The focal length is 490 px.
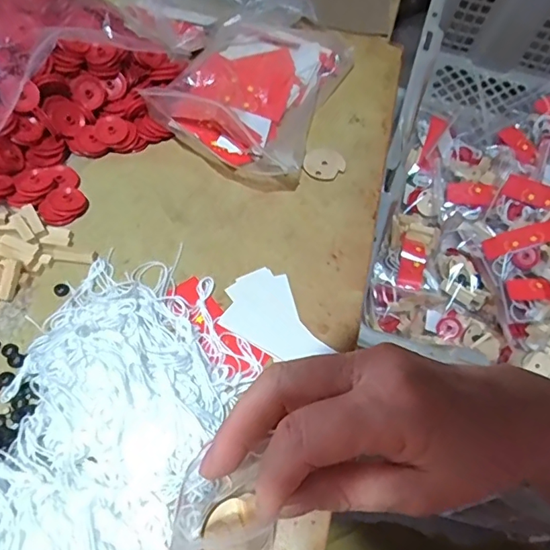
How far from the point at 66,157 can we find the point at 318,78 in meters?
0.256

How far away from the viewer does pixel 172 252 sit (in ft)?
1.310

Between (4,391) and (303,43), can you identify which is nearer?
(4,391)

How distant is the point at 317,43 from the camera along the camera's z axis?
520 millimetres

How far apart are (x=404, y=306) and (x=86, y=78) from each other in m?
0.416

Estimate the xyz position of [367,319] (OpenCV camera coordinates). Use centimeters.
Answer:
(11.3, 5.4, 59.9)

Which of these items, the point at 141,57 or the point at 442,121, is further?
the point at 442,121

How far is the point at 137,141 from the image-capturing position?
45.5 cm

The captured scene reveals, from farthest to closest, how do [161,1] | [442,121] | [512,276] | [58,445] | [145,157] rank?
[442,121] > [512,276] > [161,1] > [145,157] > [58,445]

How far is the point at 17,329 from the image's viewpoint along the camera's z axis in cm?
35.6

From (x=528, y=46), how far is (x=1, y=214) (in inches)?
24.91

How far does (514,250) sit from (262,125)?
1.053 ft

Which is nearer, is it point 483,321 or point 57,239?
point 57,239

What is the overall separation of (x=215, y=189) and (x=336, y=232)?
0.114m

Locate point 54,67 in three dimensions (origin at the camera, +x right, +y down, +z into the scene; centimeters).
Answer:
(-19.4, -18.3, 44.0)

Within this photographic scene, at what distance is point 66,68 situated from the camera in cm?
44.5

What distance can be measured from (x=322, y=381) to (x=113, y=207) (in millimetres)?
290

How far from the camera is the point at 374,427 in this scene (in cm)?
18.0

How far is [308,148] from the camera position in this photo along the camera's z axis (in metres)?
0.467

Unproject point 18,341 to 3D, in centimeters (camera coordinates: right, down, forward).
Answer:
(-18.1, 4.7, 35.1)

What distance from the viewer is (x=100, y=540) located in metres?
0.258

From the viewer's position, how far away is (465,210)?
1.993 ft

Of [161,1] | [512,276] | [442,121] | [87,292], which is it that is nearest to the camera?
[87,292]
